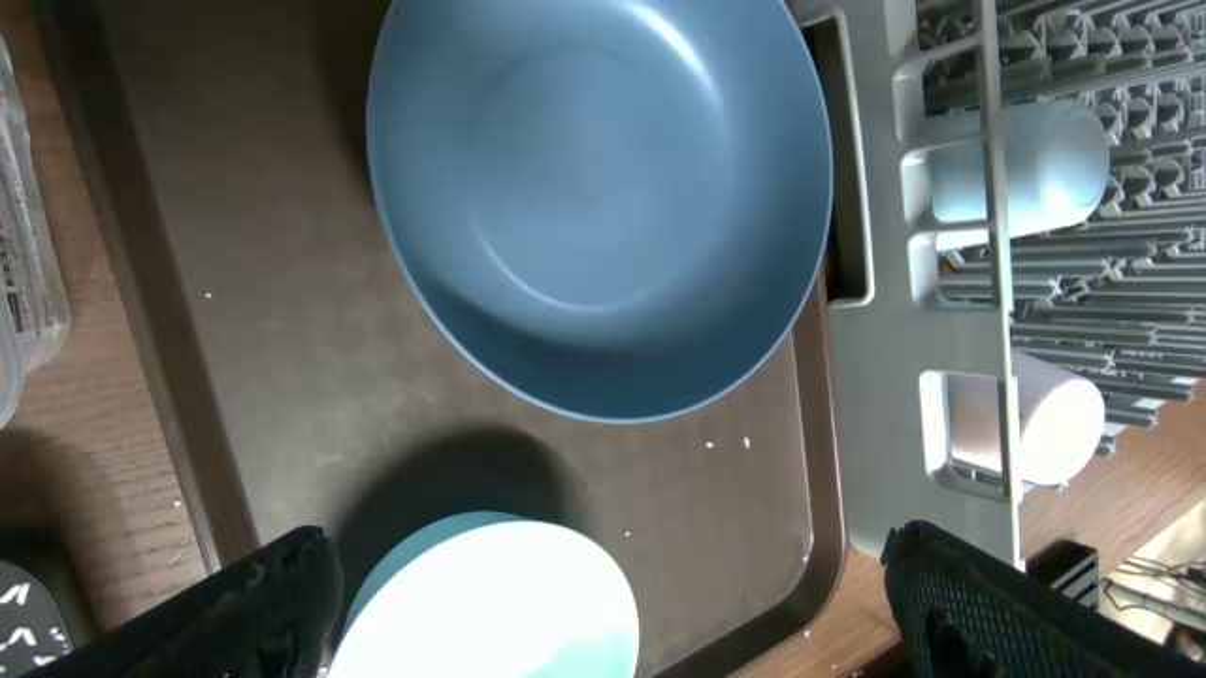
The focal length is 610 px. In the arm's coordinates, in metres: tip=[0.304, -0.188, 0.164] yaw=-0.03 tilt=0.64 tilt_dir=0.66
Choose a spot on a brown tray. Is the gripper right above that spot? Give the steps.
Brown tray: pixel (342, 426)
Going straight down, the gripper lands at: (391, 398)
Offset right in the picture ≈ -0.019 m
Offset up in the picture ≈ -0.010 m
Picture right, in the arm's axes = (cos(yaw), sin(yaw)) = (cos(-0.03), sin(-0.03)) = (1.000, -0.030)
Picture up, in the arm's axes = (-sin(yaw), cos(yaw)) = (0.030, 1.000)
Move = offset right · picture right + offset up · picture up = -0.019 · (1.000, -0.030) + (-0.010) · (0.030, 1.000) = (-0.019, -0.009) m
Goal = tip + move = (0.304, -0.188) + (-0.019, -0.009) = (0.285, -0.197) m
Distance to move = √((-0.019)² + (-0.009)²) = 0.021 m
Lined up (within 0.02 m)? 0.021 ≥ 0.02, so no
